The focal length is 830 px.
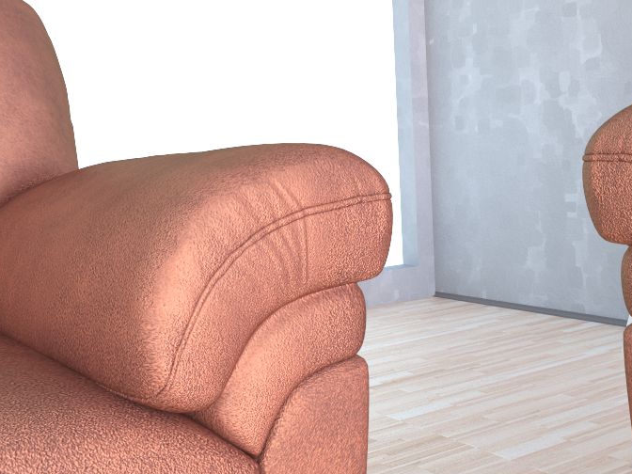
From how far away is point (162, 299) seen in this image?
26.5 inches

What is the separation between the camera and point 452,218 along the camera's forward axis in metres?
3.46

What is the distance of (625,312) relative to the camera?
284 centimetres

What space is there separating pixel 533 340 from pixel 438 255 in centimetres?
92

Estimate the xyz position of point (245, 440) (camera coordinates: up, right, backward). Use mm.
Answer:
(-177, -61, -728)

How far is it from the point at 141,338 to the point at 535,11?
2672 mm

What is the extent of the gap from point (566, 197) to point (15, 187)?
2.21m

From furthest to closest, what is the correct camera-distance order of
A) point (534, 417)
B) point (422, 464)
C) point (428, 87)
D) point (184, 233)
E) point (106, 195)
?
point (428, 87), point (534, 417), point (422, 464), point (106, 195), point (184, 233)

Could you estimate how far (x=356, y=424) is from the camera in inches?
31.4

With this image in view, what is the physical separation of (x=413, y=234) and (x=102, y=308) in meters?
2.86

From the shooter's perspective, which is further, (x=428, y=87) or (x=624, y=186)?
(x=428, y=87)

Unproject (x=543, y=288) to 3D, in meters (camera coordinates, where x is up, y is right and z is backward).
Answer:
(-0.19, 0.84, -3.11)

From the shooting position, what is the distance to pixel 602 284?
9.51 feet

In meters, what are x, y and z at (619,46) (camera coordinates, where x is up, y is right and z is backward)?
(0.62, 0.99, -2.75)

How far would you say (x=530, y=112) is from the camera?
121 inches

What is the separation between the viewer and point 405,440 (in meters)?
1.80

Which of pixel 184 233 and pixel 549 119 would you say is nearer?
pixel 184 233

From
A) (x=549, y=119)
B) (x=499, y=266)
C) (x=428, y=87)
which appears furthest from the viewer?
(x=428, y=87)

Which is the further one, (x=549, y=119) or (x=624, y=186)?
(x=549, y=119)

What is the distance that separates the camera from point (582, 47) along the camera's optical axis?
2.87 metres

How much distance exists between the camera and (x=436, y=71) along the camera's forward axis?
11.3 ft

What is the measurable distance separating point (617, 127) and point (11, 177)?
84 centimetres

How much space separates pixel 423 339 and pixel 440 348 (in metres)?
0.15
